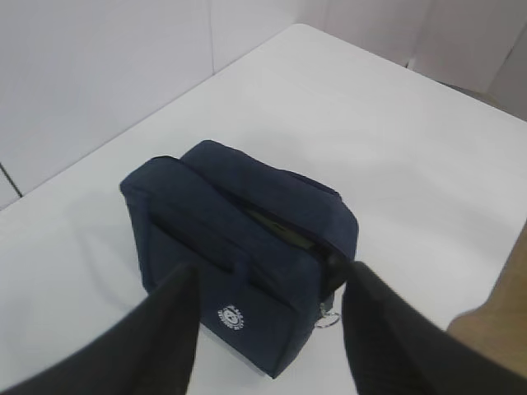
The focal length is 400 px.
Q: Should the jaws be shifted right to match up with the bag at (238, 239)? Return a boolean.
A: false
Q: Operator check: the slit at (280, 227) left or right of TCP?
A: For the slit at (280, 227), it's right.
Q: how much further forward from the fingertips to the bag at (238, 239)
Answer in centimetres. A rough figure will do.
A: Approx. 21 centimetres.
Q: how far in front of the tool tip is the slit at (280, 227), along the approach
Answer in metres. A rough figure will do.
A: Roughly 0.23 metres ahead of the tips.
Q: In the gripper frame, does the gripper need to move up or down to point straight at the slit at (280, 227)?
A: Go down.
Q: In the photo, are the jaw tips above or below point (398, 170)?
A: In the photo, the jaw tips are below point (398, 170).
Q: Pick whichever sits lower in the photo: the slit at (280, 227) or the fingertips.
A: The fingertips are lower in the photo.
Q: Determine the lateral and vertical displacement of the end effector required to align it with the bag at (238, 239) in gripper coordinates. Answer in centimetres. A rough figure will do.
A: It's 3 centimetres left and 10 centimetres down in the gripper's frame.
